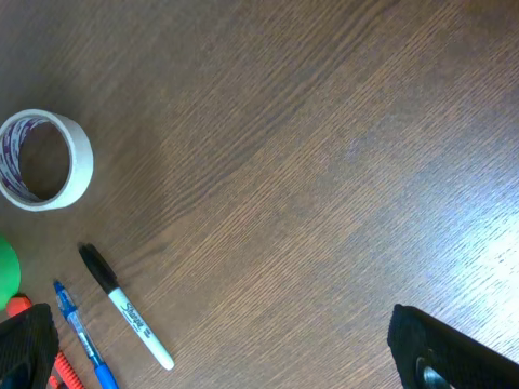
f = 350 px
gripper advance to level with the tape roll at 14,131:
0.246 m
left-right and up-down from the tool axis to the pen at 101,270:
0.116 m to the left and 0.127 m down
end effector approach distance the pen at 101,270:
0.190 m
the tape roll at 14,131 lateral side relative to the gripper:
left
